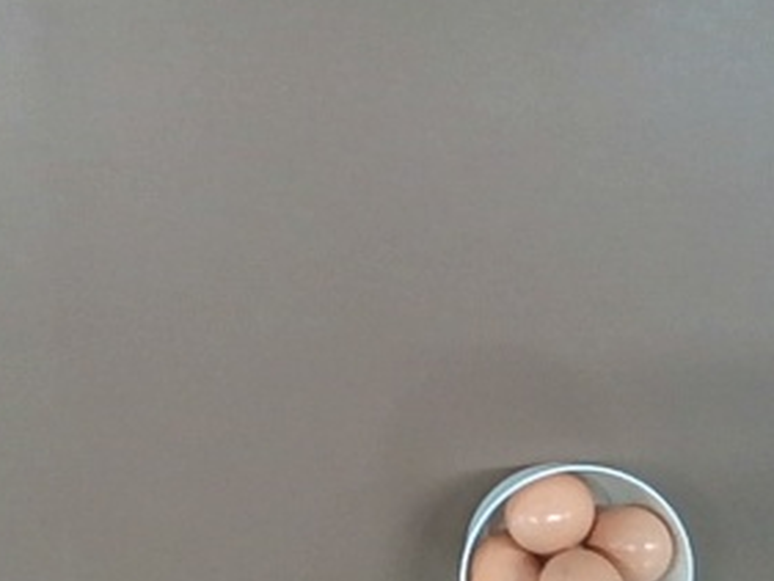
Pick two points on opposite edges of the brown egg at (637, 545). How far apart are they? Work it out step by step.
True size ≈ 4.2 cm
Edges: (602, 510), (664, 572)
Size in pixels = √((664 − 602)² + (572 − 510)²) = 88 px
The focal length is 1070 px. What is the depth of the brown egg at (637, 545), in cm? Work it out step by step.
Distance from the camera = focal length × true size ÷ size in pixels = 1070 × 4.2 ÷ 88 = 51.1 cm
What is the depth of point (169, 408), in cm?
56.9
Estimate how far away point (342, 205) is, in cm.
55.7
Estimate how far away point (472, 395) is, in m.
0.57
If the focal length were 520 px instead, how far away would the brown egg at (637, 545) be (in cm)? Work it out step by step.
Distance from the camera = focal length × true size ÷ size in pixels = 520 × 4.2 ÷ 88 = 24.8 cm
